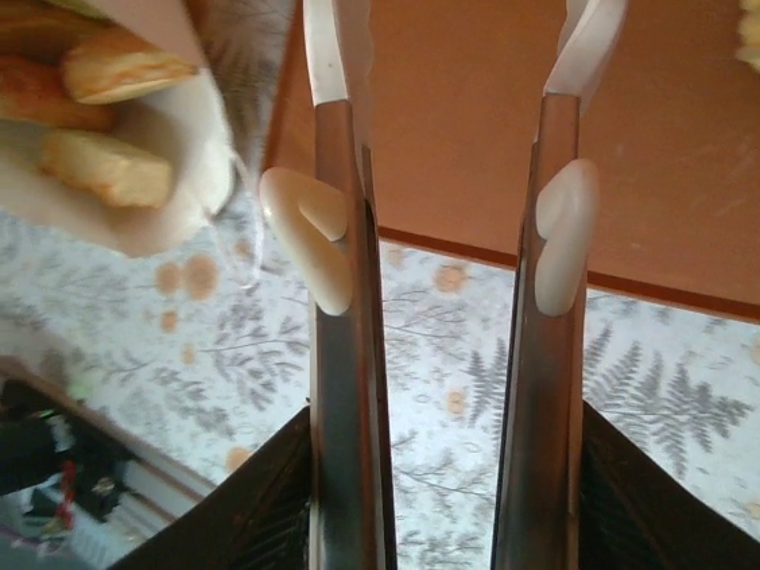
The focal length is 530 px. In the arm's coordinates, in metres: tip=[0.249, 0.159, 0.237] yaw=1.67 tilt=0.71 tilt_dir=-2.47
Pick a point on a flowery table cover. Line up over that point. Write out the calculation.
Flowery table cover: pixel (193, 360)
Spot straight below the gripper: (444, 427)
Gap right in the image ~ -0.340 m
Gap up in the image ~ -0.017 m (as if seen from straight overhead; perspective puts the point's pixel above the landing spot)
Image right, in the arm's axes = (cos(yaw), sin(yaw)) = (cos(1.67), sin(1.67)) = (-0.099, 0.995)
Image up, in the arm's axes = (-sin(yaw), cos(yaw)) = (-0.995, -0.099)
Move = gap right * image right + gap up * image up = -0.340 * (-0.099, 0.995) + (-0.017) * (-0.995, -0.099) = (0.051, -0.337) m
Target = tip + move = (0.249, 0.159) + (0.051, -0.337) = (0.300, -0.178) m
Distance to move = sqrt(0.051**2 + (-0.337)**2) = 0.341 m
Lined up before moving (within 0.02 m)? 0.341 >= 0.02, so no
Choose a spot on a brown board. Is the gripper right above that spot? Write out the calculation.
Brown board: pixel (732, 173)
Spot straight below the gripper: (444, 427)
Gap right in the image ~ 0.068 m
Gap up in the image ~ 0.091 m
Image right, in the arm's axes = (cos(yaw), sin(yaw)) = (cos(1.67), sin(1.67)) = (-0.099, 0.995)
Image up, in the arm's axes = (-sin(yaw), cos(yaw)) = (-0.995, -0.099)
Move = gap right * image right + gap up * image up = 0.068 * (-0.099, 0.995) + 0.091 * (-0.995, -0.099) = (-0.097, 0.059) m
Target = tip + move = (0.249, 0.159) + (-0.097, 0.059) = (0.152, 0.218) m
Distance to move = sqrt((-0.097)**2 + 0.059**2) = 0.114 m
Lined up (within 0.02 m)? 0.114 >= 0.02, so no
